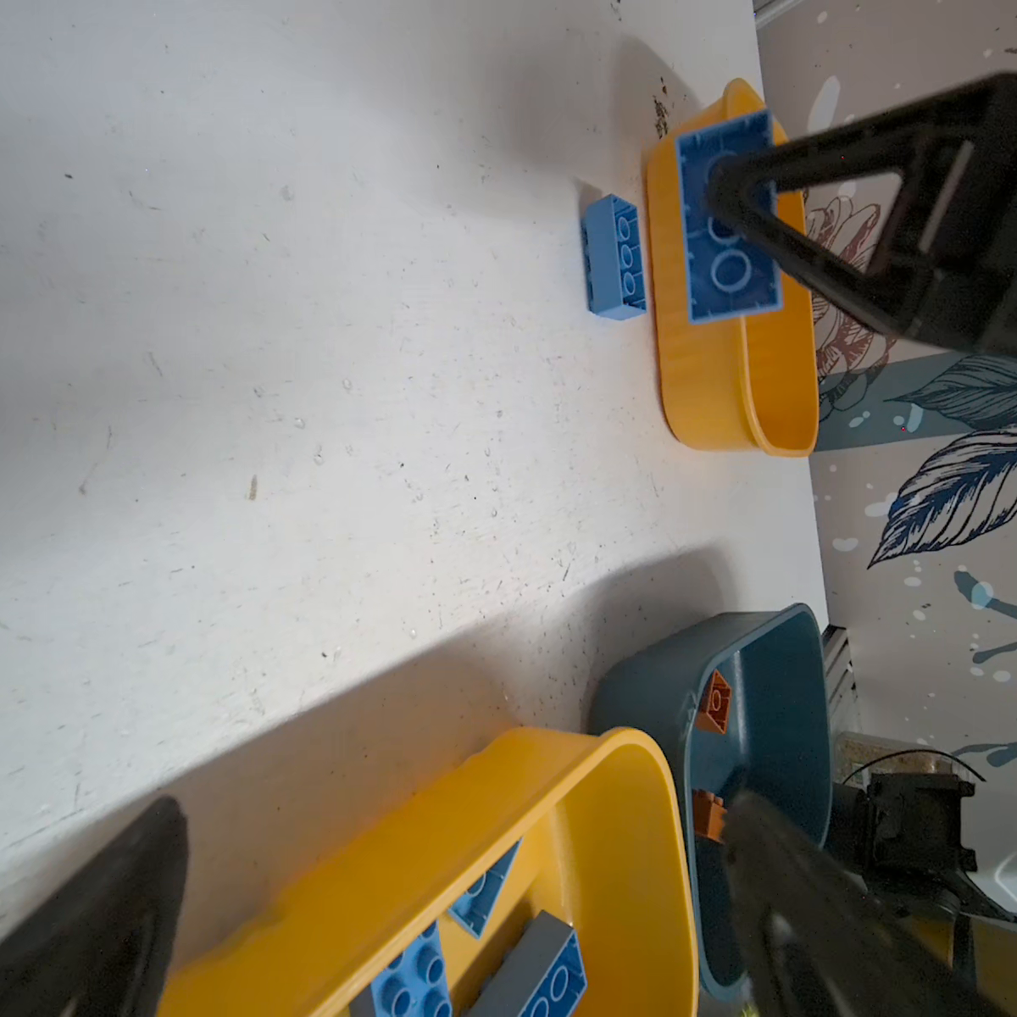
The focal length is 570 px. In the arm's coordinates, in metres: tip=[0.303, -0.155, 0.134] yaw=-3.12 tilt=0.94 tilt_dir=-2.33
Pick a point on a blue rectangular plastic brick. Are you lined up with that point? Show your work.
Blue rectangular plastic brick: at (613, 259)
Going straight down, the gripper lands at: (180, 713)
Error right in the image ~ 0.223 m
Error up in the image ~ 0.215 m
Image right, in the arm's axes = (cos(yaw), sin(yaw)) = (cos(-3.12), sin(-3.12)) = (-1.000, -0.022)
Image up, in the arm's axes = (-sin(yaw), cos(yaw)) = (0.022, -1.000)
Move = error right * image right + error up * image up = 0.223 * (-1.000, -0.022) + 0.215 * (0.022, -1.000) = (-0.218, -0.220) m
New position = tip + move = (0.303, -0.155) + (-0.218, -0.220) = (0.085, -0.375) m
Length of the move = sqrt((-0.218)**2 + (-0.220)**2) = 0.310 m
Lined up (within 0.02 m)? 0.310 >= 0.02, so no
